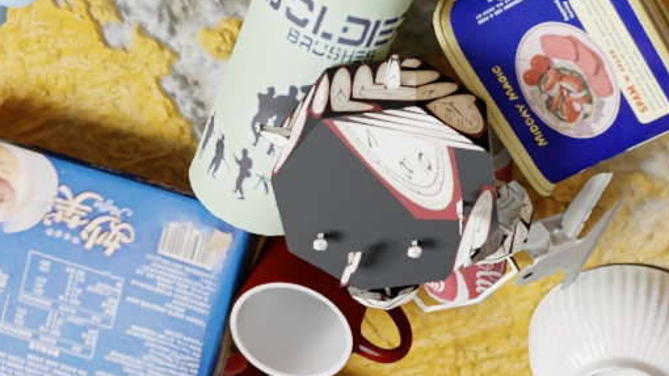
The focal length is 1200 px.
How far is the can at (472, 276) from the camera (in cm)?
68.0
